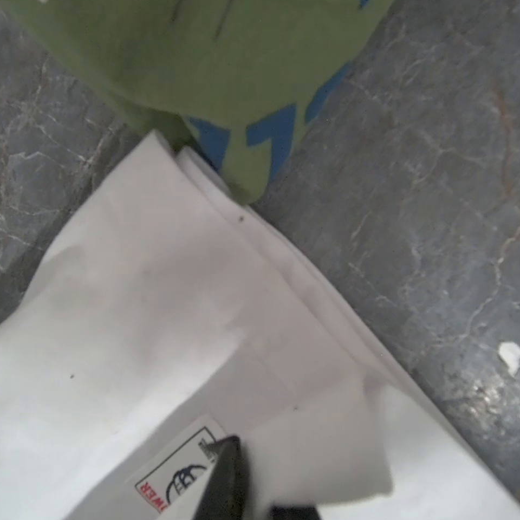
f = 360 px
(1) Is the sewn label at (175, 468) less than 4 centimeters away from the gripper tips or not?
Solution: no
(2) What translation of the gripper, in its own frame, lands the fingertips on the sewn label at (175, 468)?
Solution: left by 3.3 centimeters, down by 3.3 centimeters and forward by 2.1 centimeters
